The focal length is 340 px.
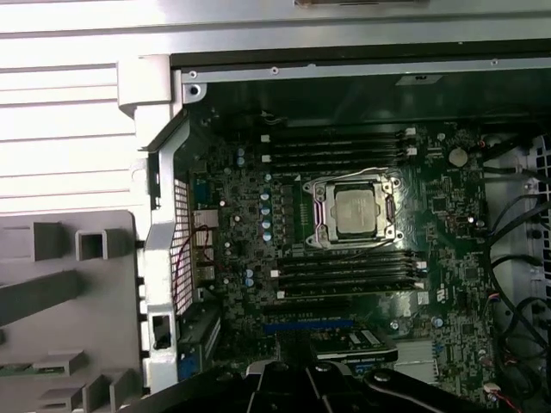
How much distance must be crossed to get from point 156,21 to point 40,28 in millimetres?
128

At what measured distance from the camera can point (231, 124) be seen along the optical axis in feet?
1.07

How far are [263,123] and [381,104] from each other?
0.11 metres

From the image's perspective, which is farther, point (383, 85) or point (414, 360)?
point (414, 360)

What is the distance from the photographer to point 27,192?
37.1 centimetres

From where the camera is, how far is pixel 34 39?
0.38m

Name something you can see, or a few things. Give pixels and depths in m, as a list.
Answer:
- motherboard (448, 302): 0.356 m
- cpu (356, 213): 0.348 m

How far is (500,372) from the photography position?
0.35 meters

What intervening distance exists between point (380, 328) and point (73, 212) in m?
0.35

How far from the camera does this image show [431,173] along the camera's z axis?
0.36 meters

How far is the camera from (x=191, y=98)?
20.8 cm

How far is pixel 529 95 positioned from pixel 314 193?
202 millimetres

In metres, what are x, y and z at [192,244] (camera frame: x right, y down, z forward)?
(-0.076, 0.032, 0.320)

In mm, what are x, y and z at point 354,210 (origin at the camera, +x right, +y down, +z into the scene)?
(82, 0, 348)

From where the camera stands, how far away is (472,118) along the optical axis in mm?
358

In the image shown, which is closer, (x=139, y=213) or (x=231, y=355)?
(x=231, y=355)

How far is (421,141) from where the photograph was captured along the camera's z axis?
1.182 ft

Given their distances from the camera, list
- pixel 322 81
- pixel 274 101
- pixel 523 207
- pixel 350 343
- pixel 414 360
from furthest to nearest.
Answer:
pixel 523 207 → pixel 414 360 → pixel 350 343 → pixel 274 101 → pixel 322 81
